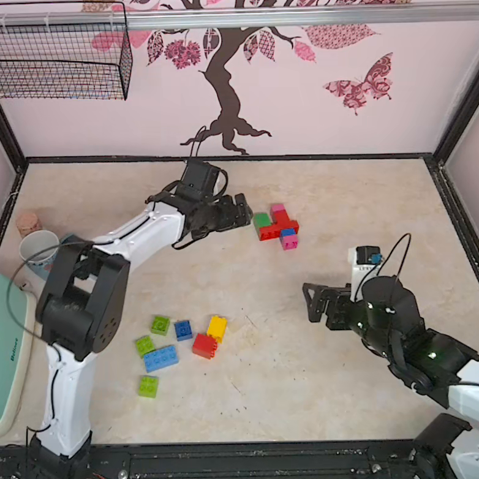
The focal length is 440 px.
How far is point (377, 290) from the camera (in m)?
0.63
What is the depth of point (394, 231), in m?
1.08
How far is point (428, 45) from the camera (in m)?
1.04
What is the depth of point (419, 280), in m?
1.00
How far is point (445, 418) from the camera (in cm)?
69.2
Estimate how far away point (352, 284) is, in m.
0.83
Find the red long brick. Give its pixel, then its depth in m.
(266, 233), 1.056 m
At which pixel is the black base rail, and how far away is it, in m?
(201, 475), 0.765 m
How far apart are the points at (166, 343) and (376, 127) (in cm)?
79.9
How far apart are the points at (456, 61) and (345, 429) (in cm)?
88.2
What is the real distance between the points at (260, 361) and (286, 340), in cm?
7.2
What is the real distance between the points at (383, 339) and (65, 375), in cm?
44.8
